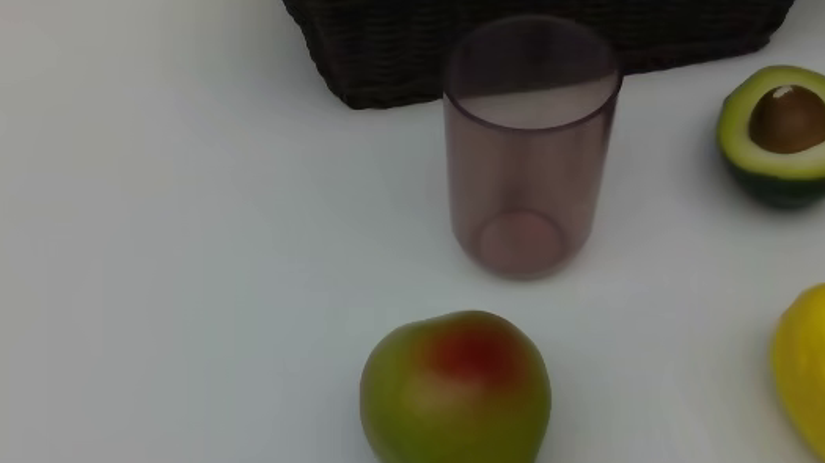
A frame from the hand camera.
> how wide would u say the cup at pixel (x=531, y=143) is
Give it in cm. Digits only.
6.6
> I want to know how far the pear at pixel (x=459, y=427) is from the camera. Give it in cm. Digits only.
33.3
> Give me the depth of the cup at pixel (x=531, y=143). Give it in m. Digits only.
0.353
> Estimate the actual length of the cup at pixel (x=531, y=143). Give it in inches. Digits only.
4.4
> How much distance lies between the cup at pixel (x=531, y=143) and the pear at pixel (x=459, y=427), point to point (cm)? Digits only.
10.9
